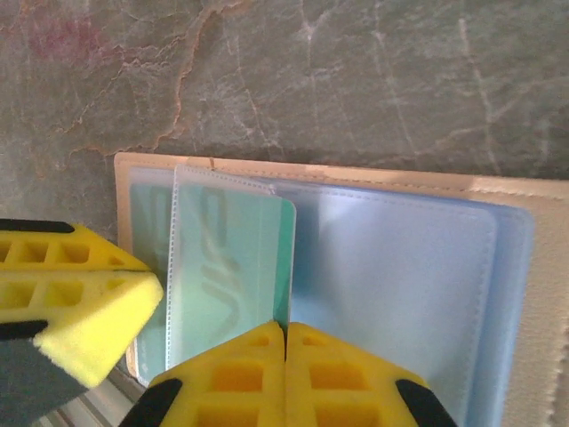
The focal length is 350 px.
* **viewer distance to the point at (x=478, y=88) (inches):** 3.0
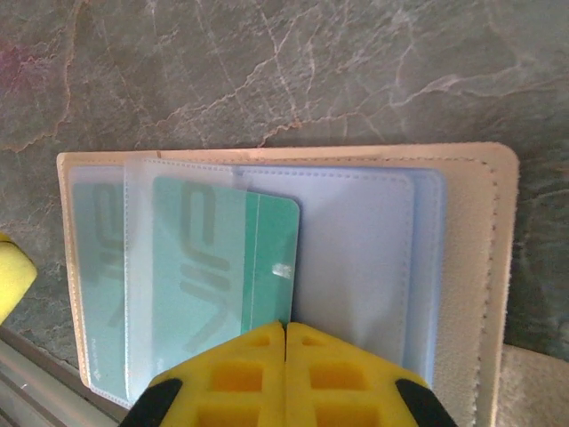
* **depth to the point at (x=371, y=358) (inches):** 2.8
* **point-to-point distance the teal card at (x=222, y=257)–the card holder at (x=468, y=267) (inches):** 2.5
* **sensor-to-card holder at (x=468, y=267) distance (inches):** 2.8
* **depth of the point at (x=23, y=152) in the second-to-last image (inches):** 9.1
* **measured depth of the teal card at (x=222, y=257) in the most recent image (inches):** 3.9
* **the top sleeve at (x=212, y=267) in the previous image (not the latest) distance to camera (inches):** 4.6
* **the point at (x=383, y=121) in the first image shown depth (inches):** 3.5
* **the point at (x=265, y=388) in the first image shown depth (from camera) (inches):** 2.4
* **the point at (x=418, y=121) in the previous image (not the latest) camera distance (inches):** 3.3
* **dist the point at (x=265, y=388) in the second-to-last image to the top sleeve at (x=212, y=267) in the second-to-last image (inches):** 2.4
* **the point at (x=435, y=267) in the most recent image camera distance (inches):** 2.9
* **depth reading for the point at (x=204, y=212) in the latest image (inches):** 4.0
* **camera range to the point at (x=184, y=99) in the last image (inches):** 4.5
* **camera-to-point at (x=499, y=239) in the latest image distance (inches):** 2.7
